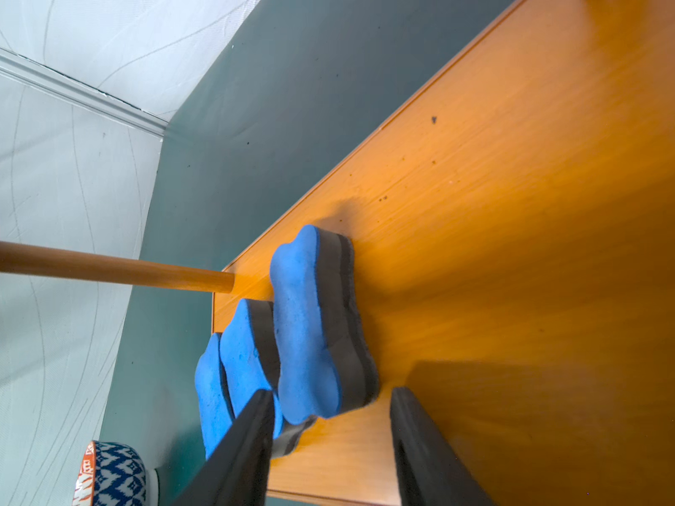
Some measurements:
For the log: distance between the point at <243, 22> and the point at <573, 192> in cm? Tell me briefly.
42.8 centimetres

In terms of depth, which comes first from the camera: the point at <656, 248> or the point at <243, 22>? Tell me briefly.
The point at <656, 248> is closer to the camera.

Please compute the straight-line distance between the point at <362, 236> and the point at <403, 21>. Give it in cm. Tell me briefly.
Straight line: 11.5 centimetres.

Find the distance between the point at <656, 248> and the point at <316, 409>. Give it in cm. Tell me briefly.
Around 10.4 centimetres, point to point.

